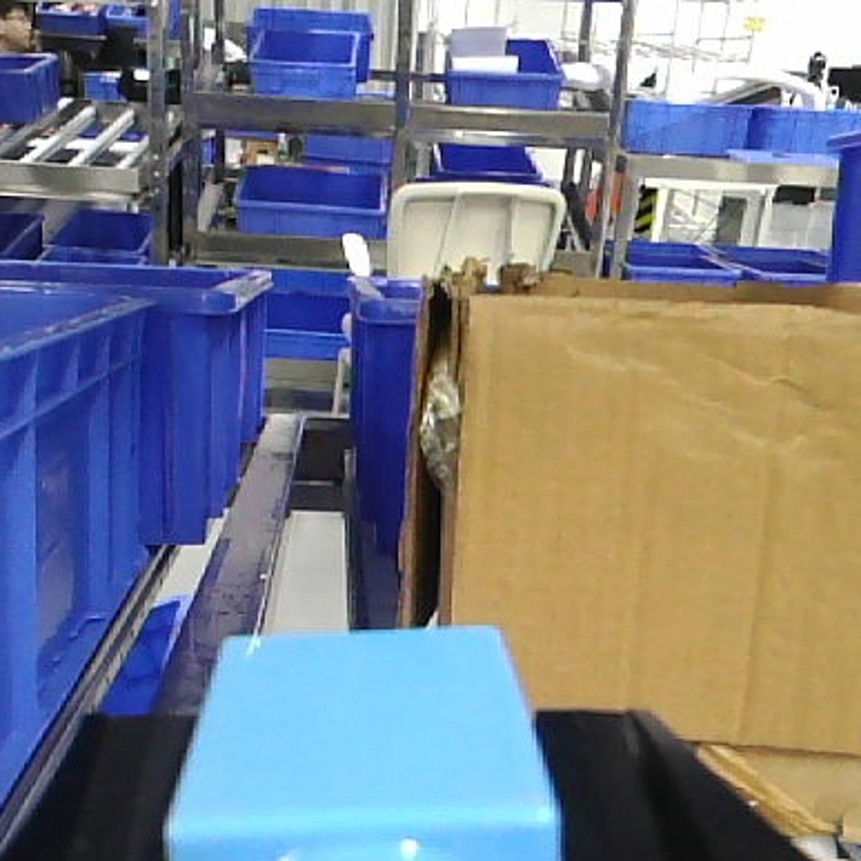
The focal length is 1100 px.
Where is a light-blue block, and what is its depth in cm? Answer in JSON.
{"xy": [365, 826], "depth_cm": 8.2}
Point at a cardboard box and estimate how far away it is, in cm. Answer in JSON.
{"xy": [759, 515], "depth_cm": 38.1}
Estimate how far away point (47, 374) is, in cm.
42.4
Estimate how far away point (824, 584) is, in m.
0.384
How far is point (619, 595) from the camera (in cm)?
39.2
